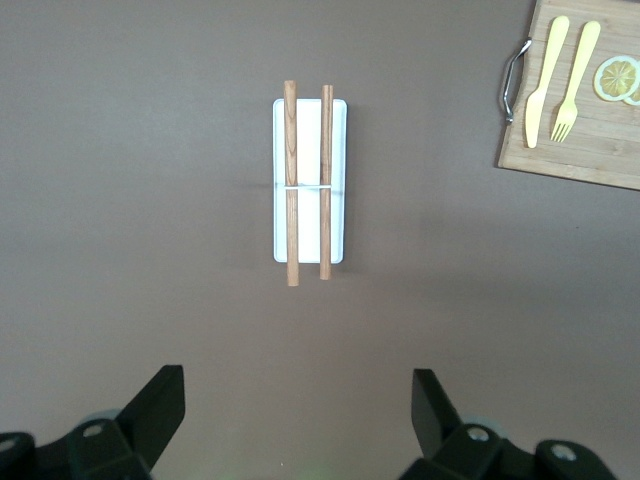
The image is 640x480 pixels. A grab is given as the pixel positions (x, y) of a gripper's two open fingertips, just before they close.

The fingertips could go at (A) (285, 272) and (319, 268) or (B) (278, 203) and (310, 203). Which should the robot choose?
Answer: B

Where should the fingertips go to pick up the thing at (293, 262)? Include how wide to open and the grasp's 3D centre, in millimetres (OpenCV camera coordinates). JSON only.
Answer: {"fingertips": [[283, 201], [303, 203]], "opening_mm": 25, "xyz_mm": [-37, -51, 484]}

